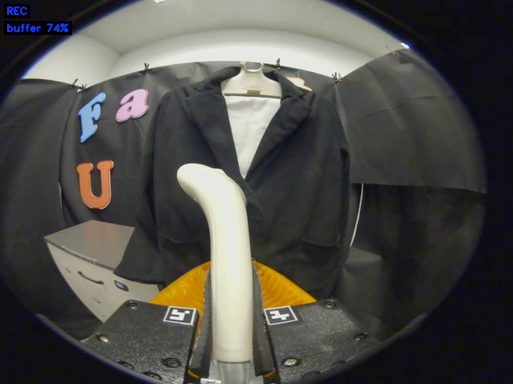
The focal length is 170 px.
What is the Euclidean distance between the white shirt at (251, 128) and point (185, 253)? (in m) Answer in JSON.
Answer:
{"value_m": 0.28}
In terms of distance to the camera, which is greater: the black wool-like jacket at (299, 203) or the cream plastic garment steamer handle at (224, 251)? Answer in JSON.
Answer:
{"value": "black wool-like jacket"}
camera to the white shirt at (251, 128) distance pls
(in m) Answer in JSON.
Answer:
{"value_m": 0.30}
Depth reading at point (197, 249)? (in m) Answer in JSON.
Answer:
{"value_m": 0.26}
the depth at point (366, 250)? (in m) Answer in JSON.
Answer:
{"value_m": 0.75}
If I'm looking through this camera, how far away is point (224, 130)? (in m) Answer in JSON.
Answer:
{"value_m": 0.27}
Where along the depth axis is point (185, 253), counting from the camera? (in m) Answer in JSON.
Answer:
{"value_m": 0.25}
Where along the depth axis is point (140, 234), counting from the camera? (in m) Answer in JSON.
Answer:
{"value_m": 0.31}
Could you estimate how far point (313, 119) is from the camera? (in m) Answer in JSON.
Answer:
{"value_m": 0.31}
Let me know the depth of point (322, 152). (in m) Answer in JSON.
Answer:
{"value_m": 0.31}
